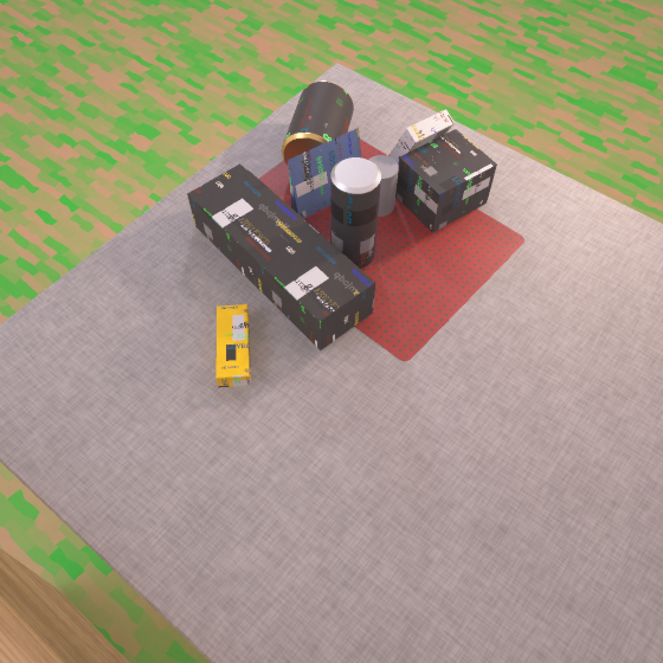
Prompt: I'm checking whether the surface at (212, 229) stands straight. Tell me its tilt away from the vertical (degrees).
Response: 0

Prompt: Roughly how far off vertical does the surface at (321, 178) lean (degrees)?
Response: 12

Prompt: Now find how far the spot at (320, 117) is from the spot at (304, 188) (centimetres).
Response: 10

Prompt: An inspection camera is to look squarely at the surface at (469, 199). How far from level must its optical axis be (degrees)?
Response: 0

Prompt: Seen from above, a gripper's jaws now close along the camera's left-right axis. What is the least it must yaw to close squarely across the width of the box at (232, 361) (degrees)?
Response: 5

